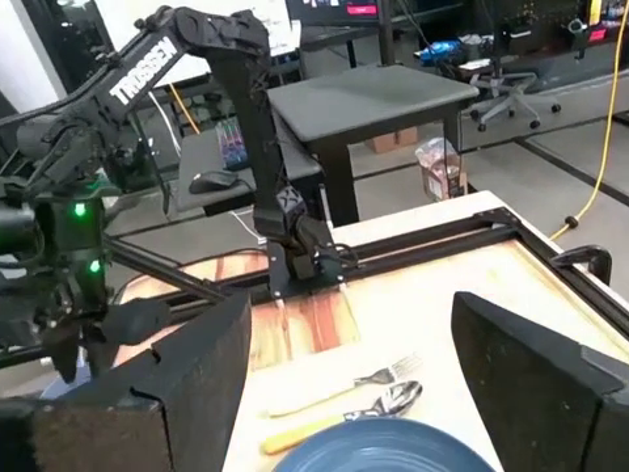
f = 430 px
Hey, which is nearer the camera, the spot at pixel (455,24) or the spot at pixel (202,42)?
The spot at pixel (202,42).
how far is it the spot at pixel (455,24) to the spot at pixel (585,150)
Around 1.37 meters.
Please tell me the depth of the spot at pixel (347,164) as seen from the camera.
Around 1.07 meters.
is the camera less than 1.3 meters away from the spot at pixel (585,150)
No.
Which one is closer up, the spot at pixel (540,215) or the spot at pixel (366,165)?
The spot at pixel (540,215).
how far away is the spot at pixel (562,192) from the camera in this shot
Around 2.46 meters.
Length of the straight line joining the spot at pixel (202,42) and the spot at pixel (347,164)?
Around 0.64 meters.
